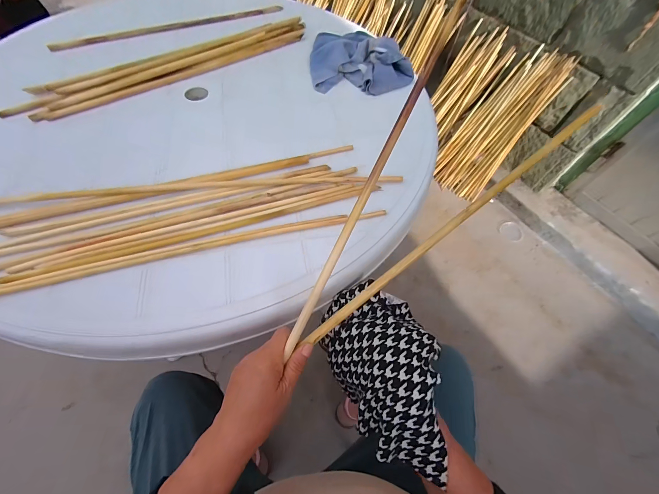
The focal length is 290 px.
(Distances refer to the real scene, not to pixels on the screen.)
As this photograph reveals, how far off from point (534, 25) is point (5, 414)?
80.44 inches

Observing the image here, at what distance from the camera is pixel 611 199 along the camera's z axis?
3.442 ft

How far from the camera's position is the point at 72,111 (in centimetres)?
47.2

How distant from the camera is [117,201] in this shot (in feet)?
1.276

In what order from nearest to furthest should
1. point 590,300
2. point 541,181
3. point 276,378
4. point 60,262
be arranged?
point 276,378
point 60,262
point 590,300
point 541,181

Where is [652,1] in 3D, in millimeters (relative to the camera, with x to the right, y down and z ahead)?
(825, -627, 732)

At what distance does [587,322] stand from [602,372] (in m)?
0.154

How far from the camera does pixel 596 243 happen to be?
1.077m

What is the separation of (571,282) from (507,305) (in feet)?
0.812

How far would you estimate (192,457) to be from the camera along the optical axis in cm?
25.8

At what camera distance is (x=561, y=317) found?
100.2 centimetres

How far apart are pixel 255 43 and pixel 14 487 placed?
1.358 meters

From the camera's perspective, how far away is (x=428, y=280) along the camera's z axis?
1.124m

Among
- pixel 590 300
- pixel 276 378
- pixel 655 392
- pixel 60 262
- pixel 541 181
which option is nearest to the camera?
pixel 276 378

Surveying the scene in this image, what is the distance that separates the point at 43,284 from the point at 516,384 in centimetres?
119.8

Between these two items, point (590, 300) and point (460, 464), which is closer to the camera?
point (460, 464)

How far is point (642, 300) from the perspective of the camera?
96.7cm

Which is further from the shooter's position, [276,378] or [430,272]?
[430,272]

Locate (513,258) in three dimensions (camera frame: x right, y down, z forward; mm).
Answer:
(740, 45, 1155)

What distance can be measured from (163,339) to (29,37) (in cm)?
65.9

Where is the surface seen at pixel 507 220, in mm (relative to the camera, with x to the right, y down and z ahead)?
(749, -111, 1207)

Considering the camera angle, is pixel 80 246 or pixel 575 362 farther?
pixel 575 362

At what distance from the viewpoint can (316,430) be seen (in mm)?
853
